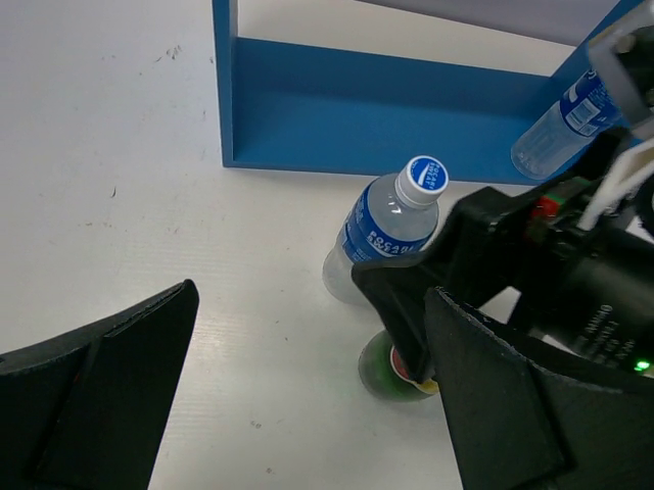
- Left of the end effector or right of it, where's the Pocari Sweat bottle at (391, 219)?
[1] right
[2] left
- 1
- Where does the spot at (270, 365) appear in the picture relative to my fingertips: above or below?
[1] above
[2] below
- 2
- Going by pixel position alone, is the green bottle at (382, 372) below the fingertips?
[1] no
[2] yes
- 2
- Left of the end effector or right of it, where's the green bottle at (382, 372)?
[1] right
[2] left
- 1
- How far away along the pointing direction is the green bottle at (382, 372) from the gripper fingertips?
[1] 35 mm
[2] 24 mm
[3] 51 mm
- 3
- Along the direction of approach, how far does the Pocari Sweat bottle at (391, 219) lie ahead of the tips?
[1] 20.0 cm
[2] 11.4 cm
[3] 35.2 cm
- 2
